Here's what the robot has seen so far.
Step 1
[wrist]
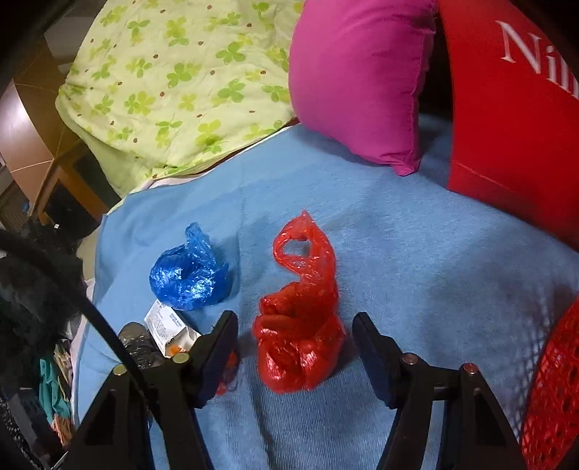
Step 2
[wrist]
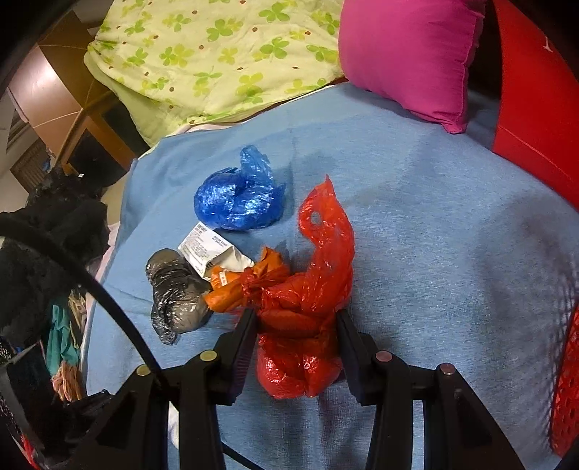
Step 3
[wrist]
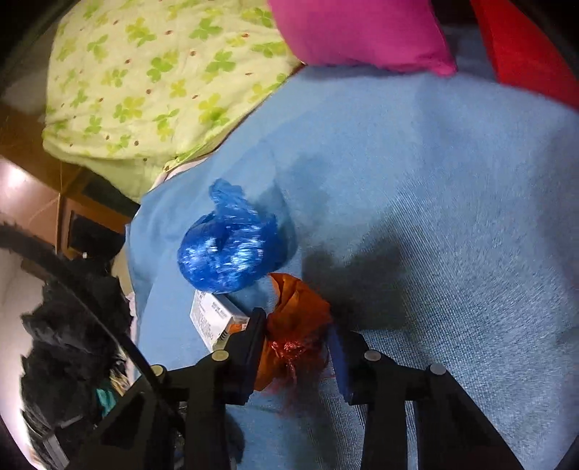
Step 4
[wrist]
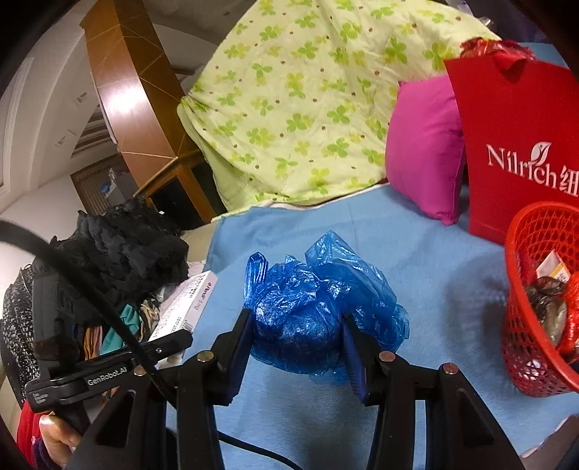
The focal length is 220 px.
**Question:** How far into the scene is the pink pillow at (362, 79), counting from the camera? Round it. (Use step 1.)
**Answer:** 19cm.

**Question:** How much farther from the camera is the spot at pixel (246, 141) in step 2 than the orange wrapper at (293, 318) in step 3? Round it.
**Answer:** 27cm.

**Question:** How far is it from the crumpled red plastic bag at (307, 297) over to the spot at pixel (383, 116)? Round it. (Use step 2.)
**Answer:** 30cm.

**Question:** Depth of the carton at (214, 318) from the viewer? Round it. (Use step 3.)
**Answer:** 17cm.

